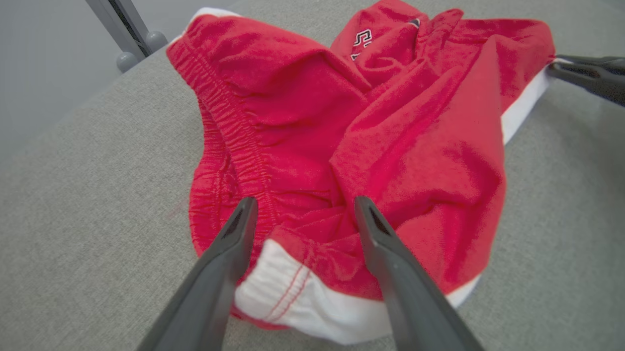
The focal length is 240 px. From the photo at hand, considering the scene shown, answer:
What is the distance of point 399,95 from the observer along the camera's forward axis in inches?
5.68

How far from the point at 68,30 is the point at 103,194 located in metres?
0.414

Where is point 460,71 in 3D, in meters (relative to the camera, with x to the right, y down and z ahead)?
(0.097, -0.068, 0.160)

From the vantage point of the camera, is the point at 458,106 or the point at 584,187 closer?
the point at 458,106

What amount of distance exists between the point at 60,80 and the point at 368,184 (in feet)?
1.864

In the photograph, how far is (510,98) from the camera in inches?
6.68

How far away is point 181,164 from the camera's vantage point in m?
0.180

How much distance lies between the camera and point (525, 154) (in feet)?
0.641

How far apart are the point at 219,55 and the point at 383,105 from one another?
9.3 centimetres

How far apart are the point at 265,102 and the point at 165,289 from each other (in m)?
0.123

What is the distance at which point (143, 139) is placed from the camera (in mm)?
193

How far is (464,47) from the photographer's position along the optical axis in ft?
0.593

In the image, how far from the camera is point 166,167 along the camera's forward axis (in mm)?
178

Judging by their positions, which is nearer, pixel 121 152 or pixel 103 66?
pixel 121 152

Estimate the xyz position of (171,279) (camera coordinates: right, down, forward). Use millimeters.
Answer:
(-83, 62, 139)

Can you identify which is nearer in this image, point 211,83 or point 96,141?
point 211,83

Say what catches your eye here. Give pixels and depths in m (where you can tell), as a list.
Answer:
- white band [287, 294]
- garment [312, 121]: 0.144 m

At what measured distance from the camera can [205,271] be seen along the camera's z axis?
68 millimetres
